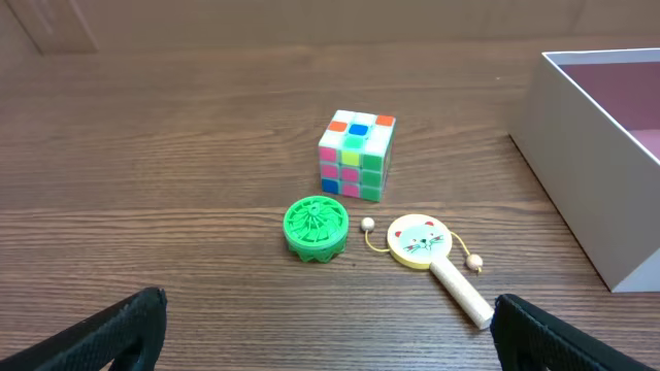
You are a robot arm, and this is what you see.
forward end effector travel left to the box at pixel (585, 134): 17.3 cm.
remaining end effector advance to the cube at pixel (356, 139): 20.0 cm.
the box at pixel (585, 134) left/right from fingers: 19.2 cm to the right.
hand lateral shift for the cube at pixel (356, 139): 2.1 cm to the right.
